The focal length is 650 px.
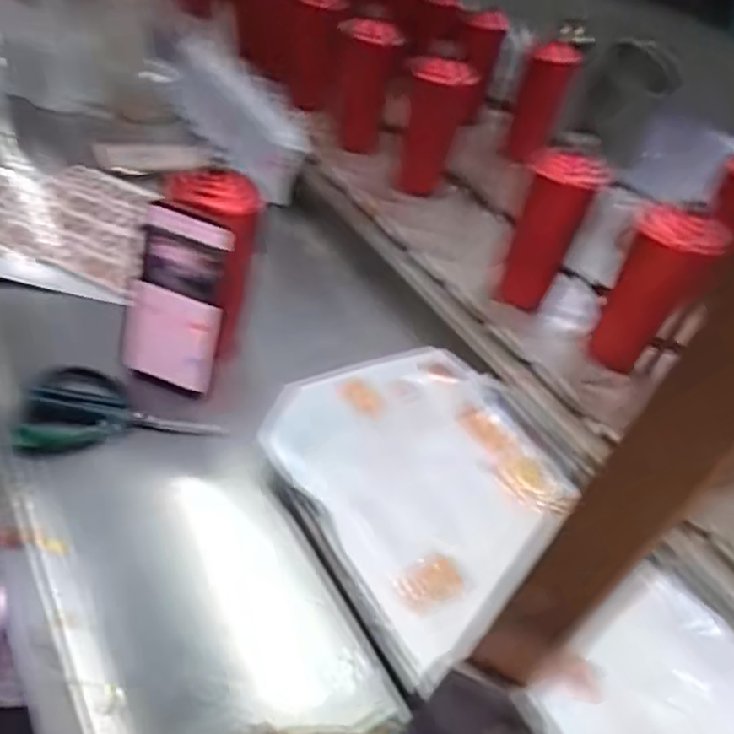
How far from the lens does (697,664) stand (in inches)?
18.45

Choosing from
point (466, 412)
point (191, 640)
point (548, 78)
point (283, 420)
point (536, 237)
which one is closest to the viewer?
point (191, 640)

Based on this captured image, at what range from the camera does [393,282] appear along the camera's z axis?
815 mm

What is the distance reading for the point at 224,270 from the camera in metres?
0.537

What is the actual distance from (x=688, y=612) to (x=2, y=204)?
81.9cm

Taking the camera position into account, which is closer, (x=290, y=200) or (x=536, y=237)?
(x=536, y=237)

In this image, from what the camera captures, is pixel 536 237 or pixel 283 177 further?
pixel 283 177

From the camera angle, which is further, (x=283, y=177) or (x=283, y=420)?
(x=283, y=177)

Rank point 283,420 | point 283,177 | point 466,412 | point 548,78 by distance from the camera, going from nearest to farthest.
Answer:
point 283,420 < point 466,412 < point 283,177 < point 548,78

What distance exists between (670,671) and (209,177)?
0.523 meters

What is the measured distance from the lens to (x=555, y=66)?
1063 millimetres

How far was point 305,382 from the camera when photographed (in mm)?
589

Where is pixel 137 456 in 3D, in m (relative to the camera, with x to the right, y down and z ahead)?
(-0.192, 0.074, 0.543)

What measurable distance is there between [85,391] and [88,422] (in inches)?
1.35

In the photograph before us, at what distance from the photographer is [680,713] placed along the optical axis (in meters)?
0.449

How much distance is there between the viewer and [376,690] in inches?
17.03

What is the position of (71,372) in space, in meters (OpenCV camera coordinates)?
(-0.266, 0.005, 0.584)

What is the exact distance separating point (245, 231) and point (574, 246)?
16.44 inches

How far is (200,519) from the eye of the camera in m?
0.530

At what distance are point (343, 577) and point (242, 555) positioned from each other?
0.092 meters

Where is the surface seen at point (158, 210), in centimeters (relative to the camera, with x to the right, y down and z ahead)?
(-17.0, -12.8, 53.0)

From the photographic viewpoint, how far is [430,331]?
779mm

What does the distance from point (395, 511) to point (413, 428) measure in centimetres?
8.1
